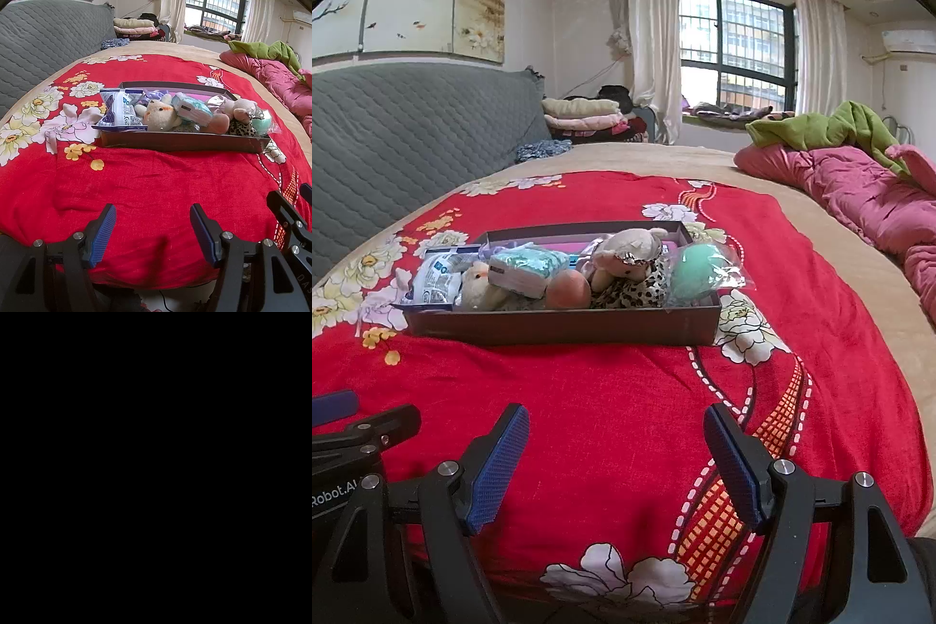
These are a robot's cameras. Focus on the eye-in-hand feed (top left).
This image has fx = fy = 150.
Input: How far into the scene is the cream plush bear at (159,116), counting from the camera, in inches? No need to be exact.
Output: 8 inches
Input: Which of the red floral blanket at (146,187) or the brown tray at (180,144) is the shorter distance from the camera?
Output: The red floral blanket
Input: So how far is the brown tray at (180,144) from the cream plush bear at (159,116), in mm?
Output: 50 millimetres
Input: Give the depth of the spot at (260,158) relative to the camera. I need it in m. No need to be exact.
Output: 0.23 metres
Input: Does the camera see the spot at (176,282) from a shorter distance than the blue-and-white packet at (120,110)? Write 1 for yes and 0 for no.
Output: 1
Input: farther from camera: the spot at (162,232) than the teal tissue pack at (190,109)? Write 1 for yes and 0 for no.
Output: 0
